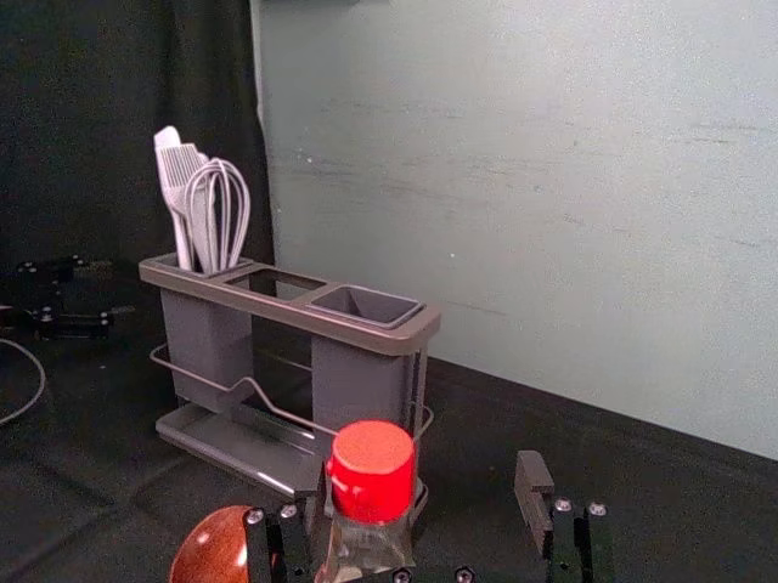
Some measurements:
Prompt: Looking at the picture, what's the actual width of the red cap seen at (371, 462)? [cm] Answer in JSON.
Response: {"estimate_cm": 3.1}

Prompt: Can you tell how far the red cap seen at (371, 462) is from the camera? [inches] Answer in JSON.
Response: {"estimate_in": 6.4}

